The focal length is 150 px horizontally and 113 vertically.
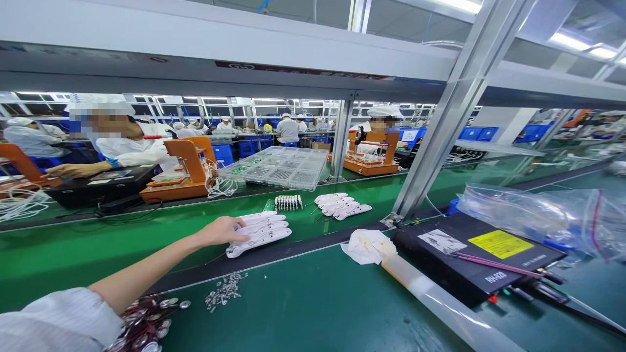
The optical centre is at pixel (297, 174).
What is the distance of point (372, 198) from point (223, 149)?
2755 millimetres

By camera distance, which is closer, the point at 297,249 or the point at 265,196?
the point at 297,249

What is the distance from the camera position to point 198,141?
0.821 metres

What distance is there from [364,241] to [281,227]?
204mm

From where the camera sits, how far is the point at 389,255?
1.003ft

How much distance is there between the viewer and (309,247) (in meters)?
0.350

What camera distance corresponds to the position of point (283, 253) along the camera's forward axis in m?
0.337

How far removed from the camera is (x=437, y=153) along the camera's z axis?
12.16 inches

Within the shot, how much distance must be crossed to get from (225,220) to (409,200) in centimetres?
44.6

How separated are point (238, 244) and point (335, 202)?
0.342 metres

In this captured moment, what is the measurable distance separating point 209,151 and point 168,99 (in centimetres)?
317.4

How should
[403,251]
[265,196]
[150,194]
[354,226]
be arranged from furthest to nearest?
1. [265,196]
2. [150,194]
3. [354,226]
4. [403,251]

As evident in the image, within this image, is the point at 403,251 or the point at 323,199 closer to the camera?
the point at 403,251

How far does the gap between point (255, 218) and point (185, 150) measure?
41.5 cm

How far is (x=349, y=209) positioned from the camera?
495 millimetres

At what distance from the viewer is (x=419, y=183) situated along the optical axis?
35.3 cm

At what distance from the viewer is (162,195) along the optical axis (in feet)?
1.784

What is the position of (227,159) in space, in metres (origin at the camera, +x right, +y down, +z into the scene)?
(-1.272, -0.351, 2.748)

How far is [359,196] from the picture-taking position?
102.1 cm

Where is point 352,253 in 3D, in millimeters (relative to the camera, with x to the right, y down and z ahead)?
(122, 232, 333)

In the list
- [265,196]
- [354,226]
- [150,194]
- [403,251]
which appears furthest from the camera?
[265,196]

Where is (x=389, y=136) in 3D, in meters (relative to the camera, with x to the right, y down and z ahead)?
(0.453, -0.249, 0.743)

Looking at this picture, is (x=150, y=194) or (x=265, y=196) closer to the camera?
(x=150, y=194)
